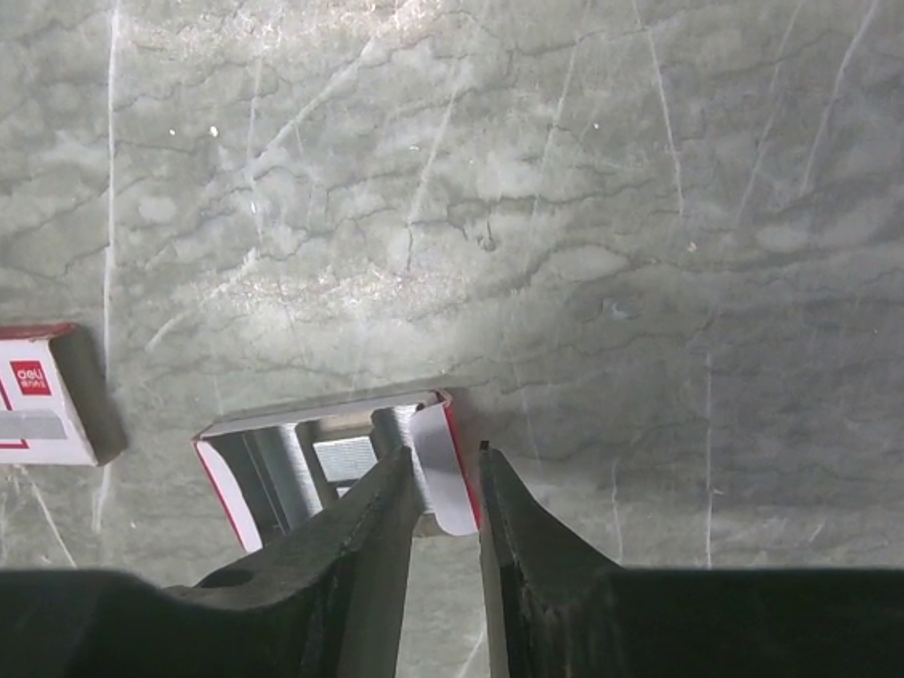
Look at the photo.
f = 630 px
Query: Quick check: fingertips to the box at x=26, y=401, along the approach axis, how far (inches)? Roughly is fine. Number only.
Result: 1
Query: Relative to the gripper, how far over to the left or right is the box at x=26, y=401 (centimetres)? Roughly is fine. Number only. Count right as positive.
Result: -12
